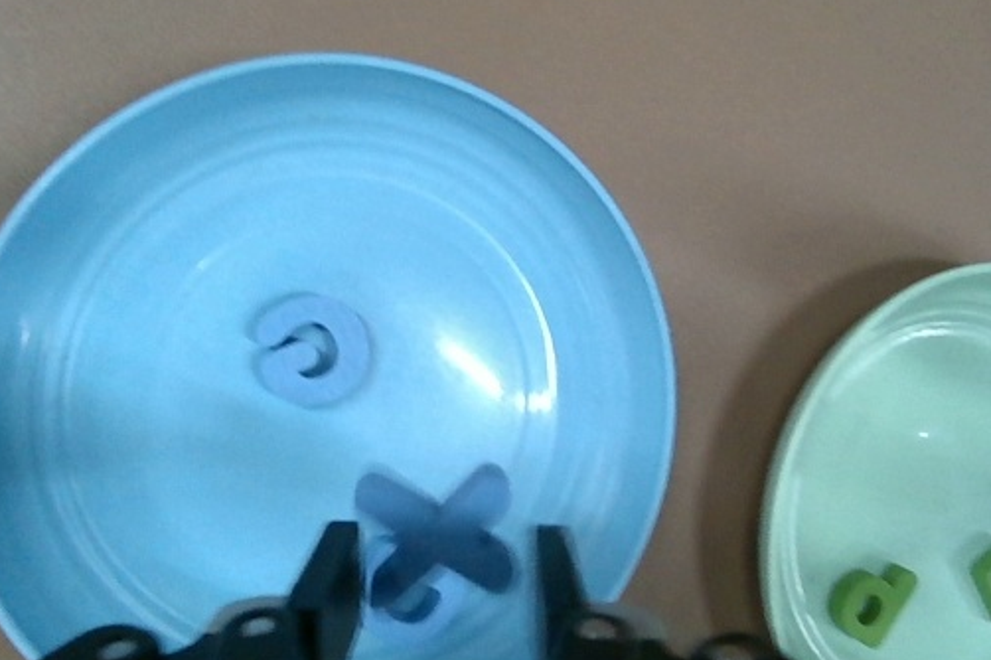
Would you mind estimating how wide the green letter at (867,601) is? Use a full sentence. Side to side, the width of the green letter at (867,601) is about 1.0 in.
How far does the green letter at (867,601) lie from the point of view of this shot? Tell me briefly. The depth at the green letter at (867,601) is 11.2 in.
